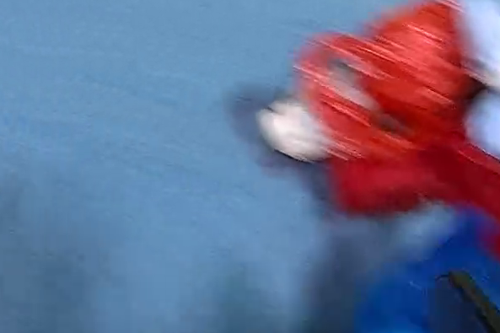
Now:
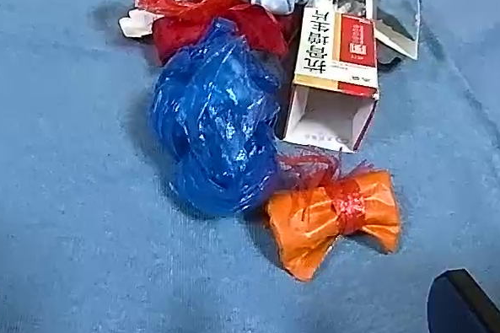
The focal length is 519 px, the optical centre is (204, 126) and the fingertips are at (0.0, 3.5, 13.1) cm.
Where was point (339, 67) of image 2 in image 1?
out of view
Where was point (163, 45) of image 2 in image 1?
[348, 192]
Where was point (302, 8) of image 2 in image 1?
out of view
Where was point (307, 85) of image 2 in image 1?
out of view
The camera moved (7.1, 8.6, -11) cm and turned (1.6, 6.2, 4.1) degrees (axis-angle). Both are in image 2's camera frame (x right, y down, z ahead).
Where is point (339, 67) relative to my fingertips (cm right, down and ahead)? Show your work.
Same point in image 1: out of view, so can't triangulate
Depth by eye ≈ 28.4 cm
Right of the camera ≈ 7.6 cm
Down from the camera ≈ -3.3 cm
Offset = (right, down, depth) − fingertips = (7.6, -3.3, 28.4) − (0.0, 3.5, 13.1) = (7.6, -6.8, 15.3) cm
Between the fingers? no
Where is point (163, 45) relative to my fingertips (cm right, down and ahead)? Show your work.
Same point in image 1: (348, 192)
Lens distortion: small
With the camera's turn undone = (348, 192) rotated by (-1.6, -6.2, -4.1) degrees = (294, 197)
Disparity in y = 197 − 45 = 152 px
Pixels from centre = 197 − 126 = 71 px
Depth = (focal length × move down − pixels from centre × move ahead) ÷ disparity = (519 × 8.6 − 71 × (-11)) ÷ 152 = (4463.4 − (-781)) ÷ 152 = 5244.4 ÷ 152 = 34.5 cm
Right of the camera = (x − centre x) × depth ÷ focal length = (163 − 204) × 34.5 ÷ 519 = -2.7 cm
Down from the camera = (y − centre y) × depth ÷ focal length = (45 − 126) × 34.5 ÷ 519 = -5.4 cm
Offset = (right, down, depth) − fingertips = (-2.7, -5.4, 34.5) − (0.0, 3.5, 13.1) = (-2.7, -8.9, 21.4) cm
Between the fingers? no
